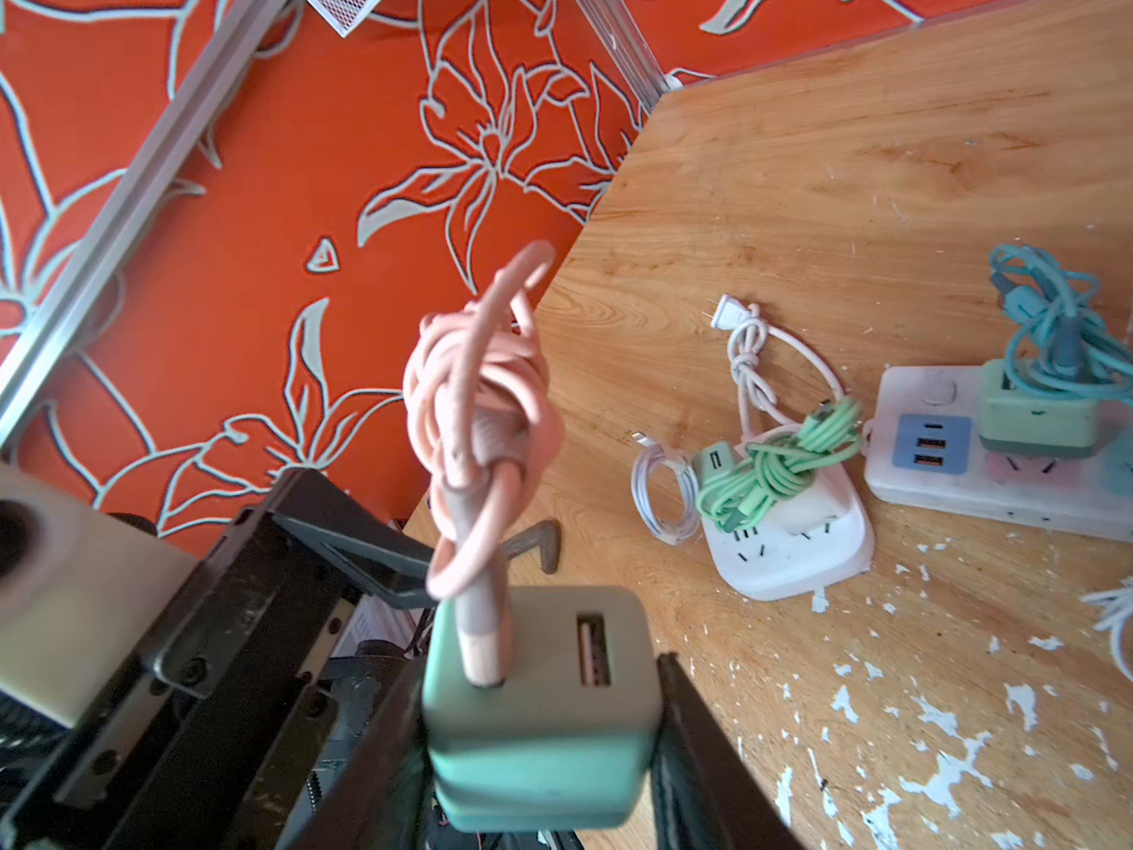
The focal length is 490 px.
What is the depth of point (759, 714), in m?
0.309
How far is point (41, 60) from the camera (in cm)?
42.4
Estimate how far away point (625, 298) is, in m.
0.580
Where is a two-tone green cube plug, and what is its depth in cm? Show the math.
Position in the image: (543, 711)
Edge pixels: (422, 709), (662, 709)
Apparent span = 662 - 422 = 240 px
Physical span ≈ 3.8 cm
Depth = focal length × physical span / apparent span = 490 × 3.8 / 240 = 7.8 cm
